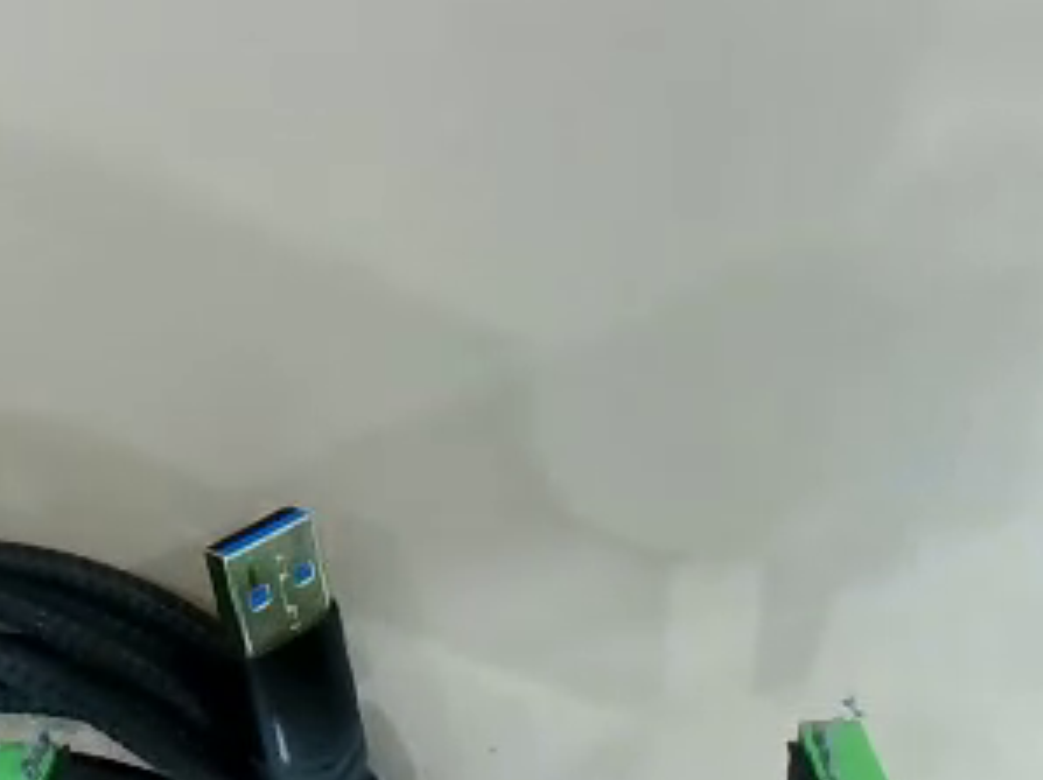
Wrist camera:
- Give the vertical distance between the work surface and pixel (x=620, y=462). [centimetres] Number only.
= 0.0
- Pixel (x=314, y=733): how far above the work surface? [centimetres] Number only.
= 1.6
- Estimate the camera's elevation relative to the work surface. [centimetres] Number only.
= 12.7
